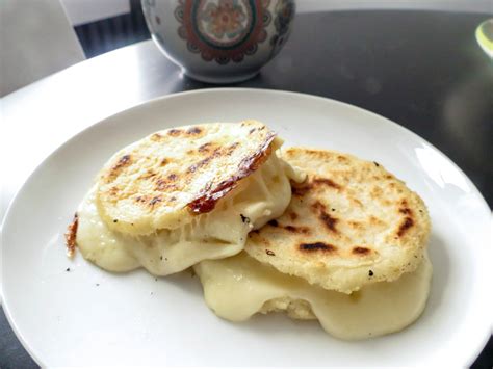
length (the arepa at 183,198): 0.110 m.
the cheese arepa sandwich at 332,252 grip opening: 0.113 m.
